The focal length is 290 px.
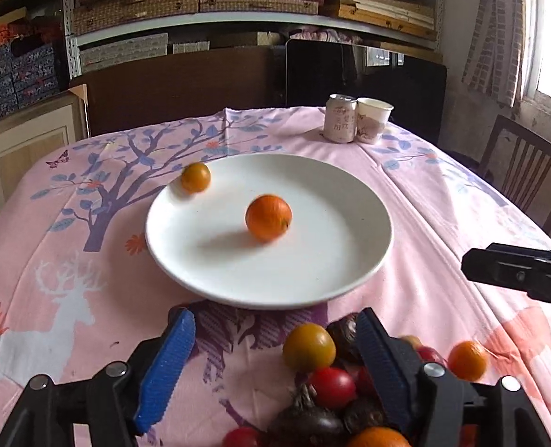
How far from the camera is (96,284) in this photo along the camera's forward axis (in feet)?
0.793

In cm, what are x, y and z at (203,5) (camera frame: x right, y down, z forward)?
(-29.1, -90.7, 90.6)

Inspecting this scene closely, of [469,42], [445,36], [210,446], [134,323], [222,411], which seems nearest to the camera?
[210,446]

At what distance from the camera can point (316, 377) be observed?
0.542 feet

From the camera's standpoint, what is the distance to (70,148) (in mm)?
521

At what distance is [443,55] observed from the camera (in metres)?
1.298

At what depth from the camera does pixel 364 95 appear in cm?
122.8

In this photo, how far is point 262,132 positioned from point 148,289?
16.29 inches

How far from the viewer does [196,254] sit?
27.5 centimetres

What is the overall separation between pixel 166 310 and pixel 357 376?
0.165m

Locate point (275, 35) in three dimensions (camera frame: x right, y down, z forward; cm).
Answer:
(0.3, -91.5, 117.2)

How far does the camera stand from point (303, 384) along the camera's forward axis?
0.519ft

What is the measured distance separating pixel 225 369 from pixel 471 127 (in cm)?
171.5

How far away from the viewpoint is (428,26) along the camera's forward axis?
3.870ft

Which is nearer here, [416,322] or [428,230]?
[416,322]

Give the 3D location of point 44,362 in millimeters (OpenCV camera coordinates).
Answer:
(-201, 116, 165)

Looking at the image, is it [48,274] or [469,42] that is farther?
[469,42]

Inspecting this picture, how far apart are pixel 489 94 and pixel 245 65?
122.8 centimetres

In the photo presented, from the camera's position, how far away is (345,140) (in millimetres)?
544

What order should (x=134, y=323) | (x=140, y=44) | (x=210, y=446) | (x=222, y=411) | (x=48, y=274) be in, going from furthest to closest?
(x=140, y=44) → (x=48, y=274) → (x=134, y=323) → (x=222, y=411) → (x=210, y=446)

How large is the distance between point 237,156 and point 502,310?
15.15 inches

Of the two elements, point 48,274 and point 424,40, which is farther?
point 424,40

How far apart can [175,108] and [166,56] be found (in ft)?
0.785
